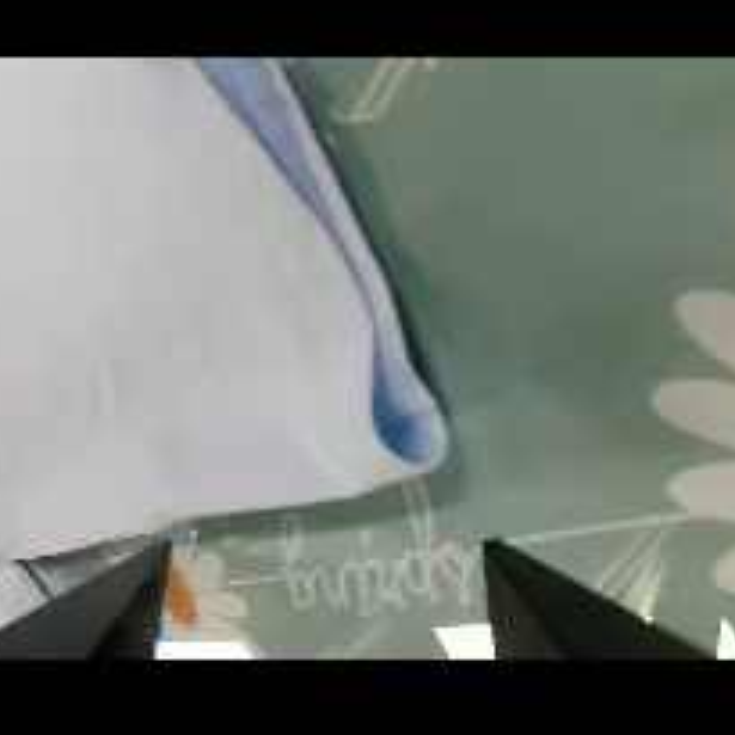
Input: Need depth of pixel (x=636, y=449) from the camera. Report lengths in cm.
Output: Maybe 19 centimetres.
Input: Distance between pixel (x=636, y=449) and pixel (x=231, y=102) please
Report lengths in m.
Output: About 0.14 metres.
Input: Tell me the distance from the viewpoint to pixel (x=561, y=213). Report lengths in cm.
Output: The camera is 17 centimetres from pixel (x=561, y=213).
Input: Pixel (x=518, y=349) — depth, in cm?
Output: 20 centimetres.
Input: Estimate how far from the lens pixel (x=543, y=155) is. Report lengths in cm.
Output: Close to 17 centimetres.
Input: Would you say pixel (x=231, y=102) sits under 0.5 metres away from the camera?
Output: Yes
